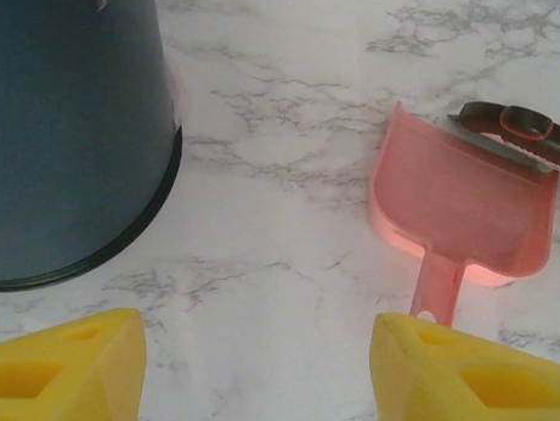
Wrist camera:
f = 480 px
Question: what is distance between the surface at 47,275 and the dustpan seen at 463,209
Use cm.
Answer: 31.4

Question: is the surface at 47,275 more distant from the lens than the surface at 312,226
Answer: no

Question: The surface at 300,192 and the surface at 186,276: distance? Use cm.
Answer: 11.0

